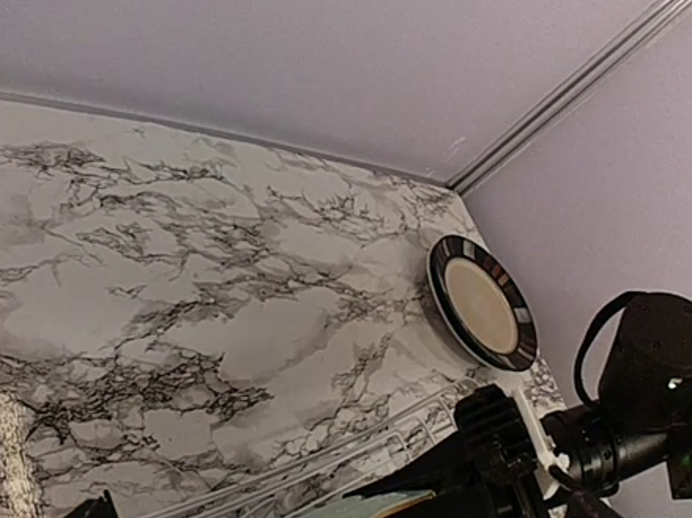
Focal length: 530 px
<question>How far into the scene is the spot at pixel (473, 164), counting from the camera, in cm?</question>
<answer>Around 96.5 cm.</answer>
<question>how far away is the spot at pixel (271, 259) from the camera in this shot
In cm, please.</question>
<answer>The depth is 55.6 cm.</answer>
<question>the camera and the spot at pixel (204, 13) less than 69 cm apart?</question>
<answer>Yes.</answer>
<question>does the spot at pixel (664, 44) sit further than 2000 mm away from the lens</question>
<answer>No.</answer>
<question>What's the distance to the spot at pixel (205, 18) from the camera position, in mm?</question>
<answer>It's about 491 mm away.</answer>
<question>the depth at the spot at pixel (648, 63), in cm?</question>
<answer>I'd say 75.7 cm.</answer>
